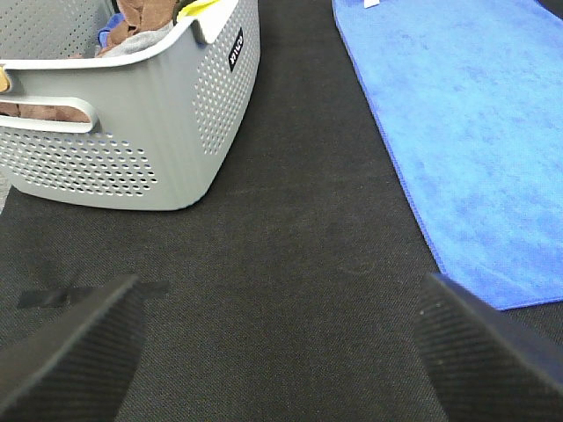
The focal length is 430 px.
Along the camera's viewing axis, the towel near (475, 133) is 50.2 centimeters out.
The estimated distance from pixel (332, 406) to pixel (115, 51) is 42.6 centimeters.
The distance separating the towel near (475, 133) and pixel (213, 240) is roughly 32.1 centimeters.
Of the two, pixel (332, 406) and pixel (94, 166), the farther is pixel (94, 166).
